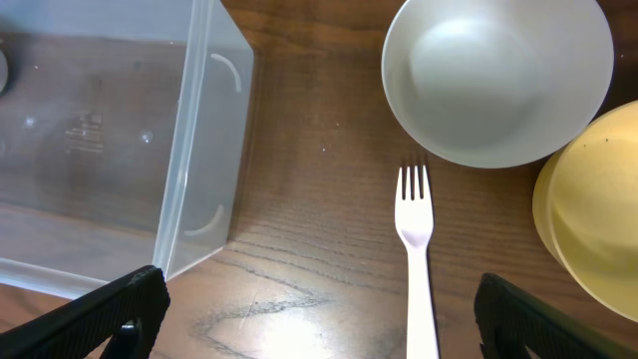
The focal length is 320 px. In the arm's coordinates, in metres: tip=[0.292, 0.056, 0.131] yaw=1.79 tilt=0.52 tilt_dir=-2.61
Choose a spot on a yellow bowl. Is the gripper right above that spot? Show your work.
Yellow bowl: pixel (585, 189)
Where the gripper would land: (351, 238)
Offset right in the picture ≈ 0.152 m
Offset up in the picture ≈ 0.035 m
Picture right, in the arm's axes = (cos(yaw), sin(yaw)) = (cos(1.79), sin(1.79)) = (-0.217, 0.976)
Picture up, in the arm's axes = (-sin(yaw), cos(yaw)) = (-0.976, -0.217)
Move = offset right × picture right + offset up × picture up = 0.152 × (-0.217, 0.976) + 0.035 × (-0.976, -0.217) = (-0.067, 0.141) m
Goal = tip + move = (0.292, 0.056) + (-0.067, 0.141) = (0.225, 0.197) m
Distance to move = √((-0.067)² + 0.141²) = 0.156 m
Lined up (within 0.02 m)? 0.156 ≥ 0.02, so no
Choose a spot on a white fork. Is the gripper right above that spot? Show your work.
White fork: pixel (413, 209)
Where the gripper would land: (351, 238)
Offset right in the picture ≈ 0.044 m
Offset up in the picture ≈ 0.021 m
Picture right, in the arm's axes = (cos(yaw), sin(yaw)) = (cos(1.79), sin(1.79)) = (-0.217, 0.976)
Picture up, in the arm's axes = (-sin(yaw), cos(yaw)) = (-0.976, -0.217)
Move = offset right × picture right + offset up × picture up = 0.044 × (-0.217, 0.976) + 0.021 × (-0.976, -0.217) = (-0.030, 0.038) m
Goal = tip + move = (0.292, 0.056) + (-0.030, 0.038) = (0.262, 0.094) m
Distance to move = √((-0.030)² + 0.038²) = 0.048 m
Lined up (within 0.02 m)? 0.048 ≥ 0.02, so no
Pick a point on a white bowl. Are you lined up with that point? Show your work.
White bowl: pixel (496, 65)
Where the gripper would land: (351, 238)
Offset right in the picture ≈ 0.101 m
Offset up in the picture ≈ 0.121 m
Picture right, in the arm's axes = (cos(yaw), sin(yaw)) = (cos(1.79), sin(1.79)) = (-0.217, 0.976)
Picture up, in the arm's axes = (-sin(yaw), cos(yaw)) = (-0.976, -0.217)
Move = offset right × picture right + offset up × picture up = 0.101 × (-0.217, 0.976) + 0.121 × (-0.976, -0.217) = (-0.140, 0.072) m
Goal = tip + move = (0.292, 0.056) + (-0.140, 0.072) = (0.152, 0.128) m
Distance to move = √((-0.140)² + 0.072²) = 0.157 m
Lined up (within 0.02 m)? 0.157 ≥ 0.02, so no
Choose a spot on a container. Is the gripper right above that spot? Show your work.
Container: pixel (125, 98)
Where the gripper would land: (351, 238)
Offset right in the picture ≈ -0.188 m
Offset up in the picture ≈ 0.113 m
Picture right, in the arm's axes = (cos(yaw), sin(yaw)) = (cos(1.79), sin(1.79)) = (-0.217, 0.976)
Picture up, in the arm's axes = (-sin(yaw), cos(yaw)) = (-0.976, -0.217)
Move = offset right × picture right + offset up × picture up = -0.188 × (-0.217, 0.976) + 0.113 × (-0.976, -0.217) = (-0.069, -0.208) m
Goal = tip + move = (0.292, 0.056) + (-0.069, -0.208) = (0.223, -0.152) m
Distance to move = √((-0.069)² + (-0.208)²) = 0.219 m
Lined up (within 0.02 m)? 0.219 ≥ 0.02, so no
